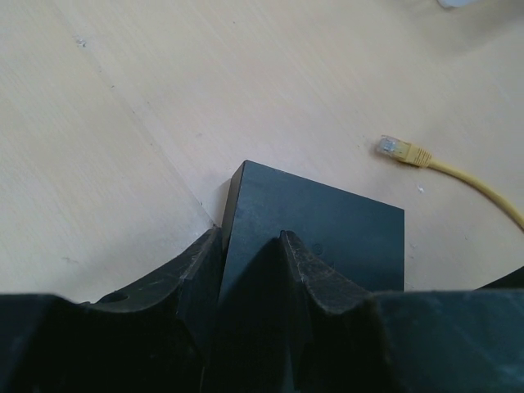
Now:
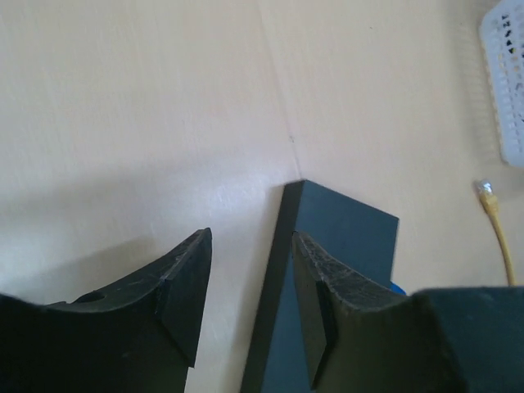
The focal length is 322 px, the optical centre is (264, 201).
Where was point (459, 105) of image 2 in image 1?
out of view
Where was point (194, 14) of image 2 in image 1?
out of view
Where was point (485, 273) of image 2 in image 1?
[473, 145]
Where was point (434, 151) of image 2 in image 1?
[332, 15]
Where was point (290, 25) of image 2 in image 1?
out of view
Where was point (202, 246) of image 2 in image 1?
on the gripper
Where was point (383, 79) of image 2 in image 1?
out of view
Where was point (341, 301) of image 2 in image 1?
on the gripper
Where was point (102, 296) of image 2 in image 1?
on the gripper
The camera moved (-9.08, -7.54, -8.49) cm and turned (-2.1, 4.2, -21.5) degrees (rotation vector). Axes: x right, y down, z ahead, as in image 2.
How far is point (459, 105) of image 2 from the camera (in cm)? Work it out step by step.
Match in image 1: out of view, so can't triangulate
Depth by eye ~ 36.3 cm
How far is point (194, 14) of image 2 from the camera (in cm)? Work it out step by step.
Match in image 1: out of view, so can't triangulate
Depth by eye ~ 21.4 cm
